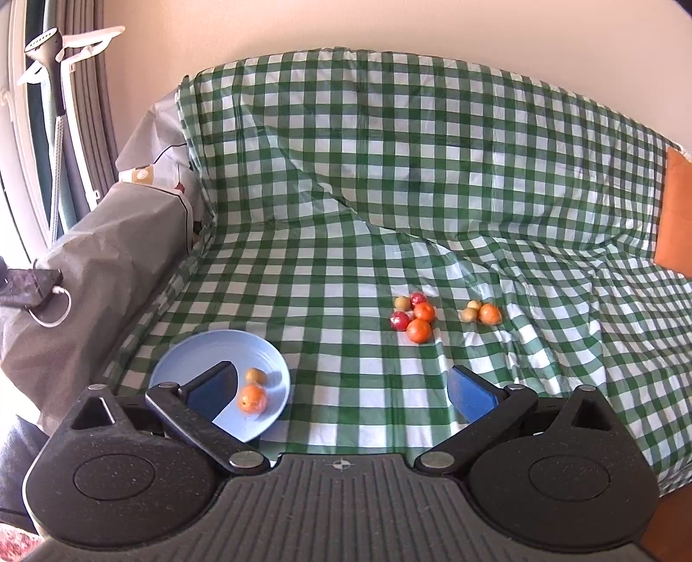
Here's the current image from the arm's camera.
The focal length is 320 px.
- Which sits in front relative to the camera, the surface at x=106, y=246 or the surface at x=397, y=46?
- The surface at x=106, y=246
- How much further away from here is the surface at x=426, y=269 than the surface at x=568, y=368 (millimeters)?
- Around 209 millimetres
- Between the surface at x=566, y=339 and the surface at x=104, y=325, which is further from where the shot was taken?
- The surface at x=566, y=339
- how far the surface at x=104, y=325 from the surface at x=426, y=269
Report lengths in millimeters.
- Around 588 millimetres
